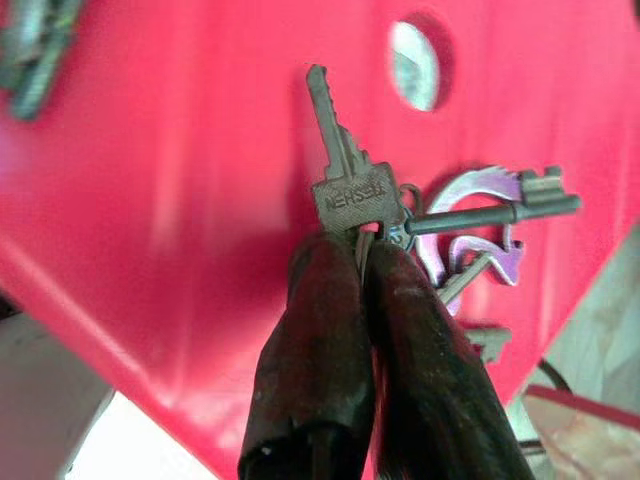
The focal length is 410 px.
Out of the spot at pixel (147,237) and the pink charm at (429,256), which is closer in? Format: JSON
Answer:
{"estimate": "spot at pixel (147,237)"}
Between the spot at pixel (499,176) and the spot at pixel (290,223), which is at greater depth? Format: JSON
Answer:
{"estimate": "spot at pixel (499,176)"}
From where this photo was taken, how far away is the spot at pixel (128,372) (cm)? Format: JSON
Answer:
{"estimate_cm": 9.1}
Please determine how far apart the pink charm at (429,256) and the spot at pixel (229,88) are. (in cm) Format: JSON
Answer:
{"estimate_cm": 7.7}
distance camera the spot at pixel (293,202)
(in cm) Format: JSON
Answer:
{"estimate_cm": 10.5}
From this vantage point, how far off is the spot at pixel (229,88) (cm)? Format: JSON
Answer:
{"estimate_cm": 9.7}
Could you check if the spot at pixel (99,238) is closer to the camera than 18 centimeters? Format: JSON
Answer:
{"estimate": true}
